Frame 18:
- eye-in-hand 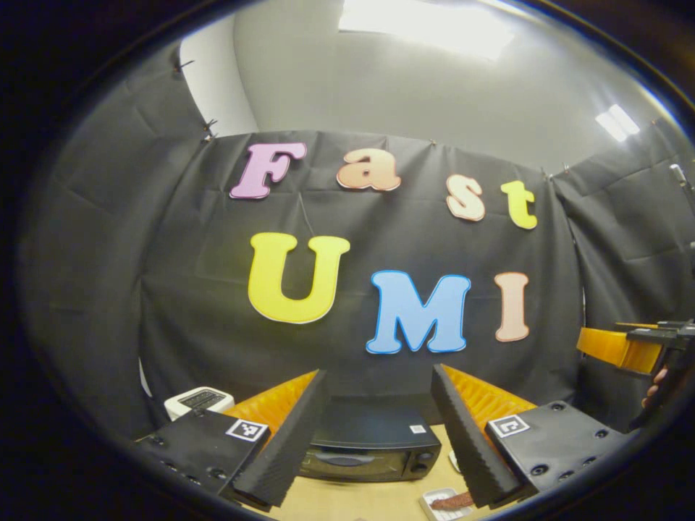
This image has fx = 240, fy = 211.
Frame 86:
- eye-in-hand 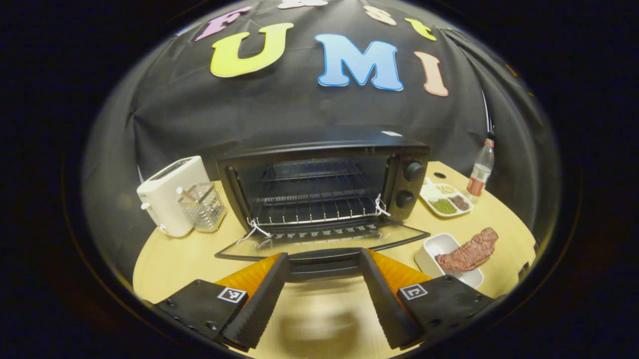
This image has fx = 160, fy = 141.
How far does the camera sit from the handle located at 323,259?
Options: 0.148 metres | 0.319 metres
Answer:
0.148 metres
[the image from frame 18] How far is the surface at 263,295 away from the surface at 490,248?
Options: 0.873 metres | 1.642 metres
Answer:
0.873 metres
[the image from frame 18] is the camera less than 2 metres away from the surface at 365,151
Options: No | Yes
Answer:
Yes
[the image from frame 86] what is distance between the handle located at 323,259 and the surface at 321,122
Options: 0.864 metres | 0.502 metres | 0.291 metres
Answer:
0.502 metres
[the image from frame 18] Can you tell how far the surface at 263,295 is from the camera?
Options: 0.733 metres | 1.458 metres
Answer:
0.733 metres
